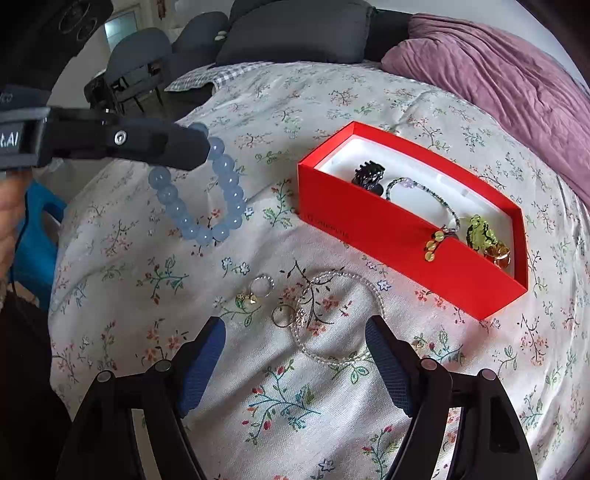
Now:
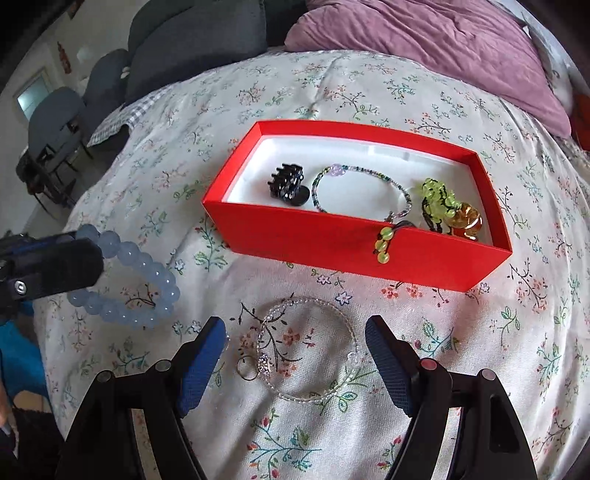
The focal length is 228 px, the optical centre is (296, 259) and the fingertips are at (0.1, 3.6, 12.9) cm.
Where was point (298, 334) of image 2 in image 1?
[337, 302]
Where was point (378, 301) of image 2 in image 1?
[410, 298]
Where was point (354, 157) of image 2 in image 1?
[424, 178]
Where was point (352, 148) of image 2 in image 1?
[424, 171]
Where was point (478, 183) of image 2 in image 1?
[515, 236]
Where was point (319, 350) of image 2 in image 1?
[350, 321]
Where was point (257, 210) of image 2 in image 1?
[344, 185]
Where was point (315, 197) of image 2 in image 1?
[388, 195]
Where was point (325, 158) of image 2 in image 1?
[401, 171]
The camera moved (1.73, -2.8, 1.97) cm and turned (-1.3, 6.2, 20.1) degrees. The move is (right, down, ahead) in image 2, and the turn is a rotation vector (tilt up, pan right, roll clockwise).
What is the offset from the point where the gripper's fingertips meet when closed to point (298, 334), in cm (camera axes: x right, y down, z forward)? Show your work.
In image 1: (337, 302)
Lens distortion: small
Corrected for the turn = (337, 302) rotated by (1.3, -6.2, -20.1) degrees = (323, 284)
Shift in y = 284 − 334 = -50 px
Pixels from centre = 284 − 259 = 25 px
Depth = (focal length × move down − pixels from centre × move ahead) ÷ shift = (228 × (-2.8) − 25 × 1.97) ÷ (-50) = (-638.4 − 49.25) ÷ (-50) = -687.65 ÷ (-50) = 13.8 cm
Right of the camera = (x − centre x) × depth ÷ focal length = (298 − 296) × 13.8 ÷ 228 = 0.1 cm
Down from the camera = (y − centre y) × depth ÷ focal length = (334 − 259) × 13.8 ÷ 228 = 4.5 cm
From the fingertips = (right, down, depth) − fingertips = (0.1, 4.5, 13.8) − (0.1, 3.6, 12.9) = (0.0, 0.9, 0.9) cm
Is that point where the fingertips would close? maybe
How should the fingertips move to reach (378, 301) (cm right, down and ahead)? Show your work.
In image 1: (410, 298)
Lens distortion: noticeable, but triangulation still works here
Corrected for the turn = (410, 298) rotated by (1.3, -6.2, -20.1) degrees = (386, 256)
Shift in y = 256 − 301 = -45 px
Pixels from centre = 256 − 259 = -3 px
Depth = (focal length × move down − pixels from centre × move ahead) ÷ shift = (228 × (-2.8) − (-3) × 1.97) ÷ (-45) = (-638.4 − (-5.91)) ÷ (-45) = -632.49 ÷ (-45) = 14.1 cm
Right of the camera ≈ 5.4 cm
Down from the camera ≈ 2.7 cm
From the fingertips = (right, down, depth) − fingertips = (5.4, 2.7, 14.1) − (0.1, 3.6, 12.9) = (5.3, -0.9, 1.2) cm
Is that point where the fingertips would close? no
